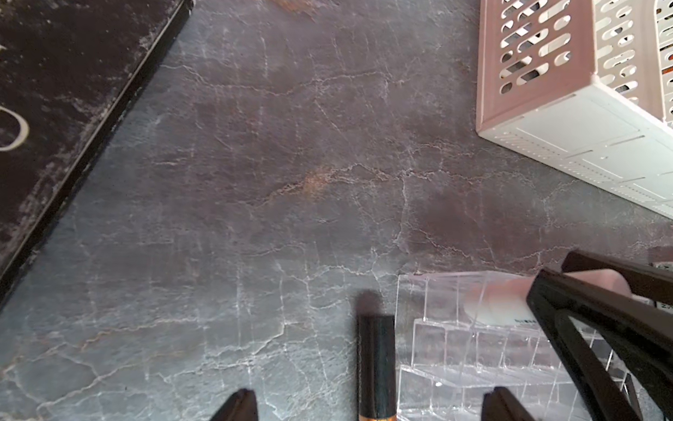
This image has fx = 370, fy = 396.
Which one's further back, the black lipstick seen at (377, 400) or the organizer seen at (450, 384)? The organizer.
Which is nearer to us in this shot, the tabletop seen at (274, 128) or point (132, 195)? Point (132, 195).
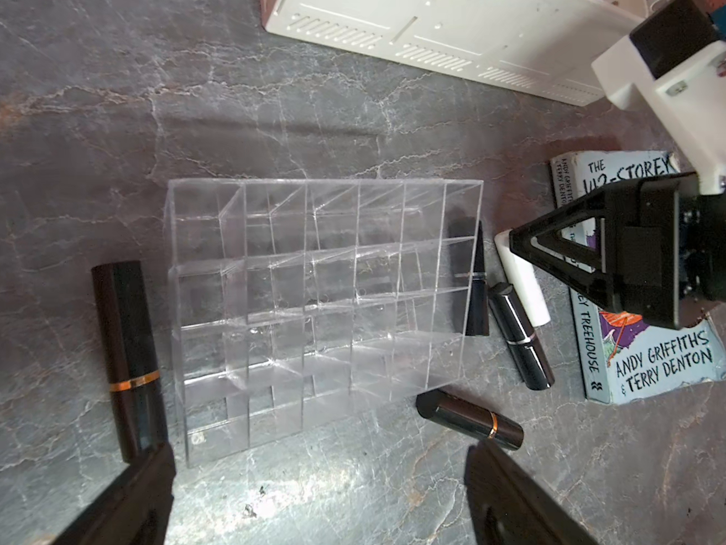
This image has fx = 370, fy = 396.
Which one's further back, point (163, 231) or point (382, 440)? Point (382, 440).
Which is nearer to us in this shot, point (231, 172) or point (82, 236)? Point (82, 236).
